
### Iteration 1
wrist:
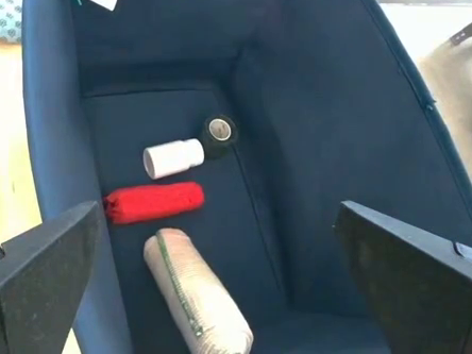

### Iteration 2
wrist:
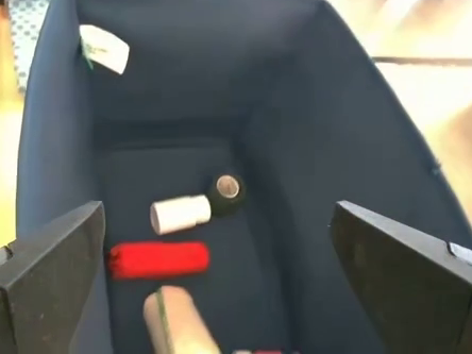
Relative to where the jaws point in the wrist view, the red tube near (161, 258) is 7.7 inches down.
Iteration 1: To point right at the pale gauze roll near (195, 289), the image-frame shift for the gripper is down.
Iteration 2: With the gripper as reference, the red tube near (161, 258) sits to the left.
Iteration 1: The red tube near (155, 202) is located 12.3 inches from the end effector's fingertips.
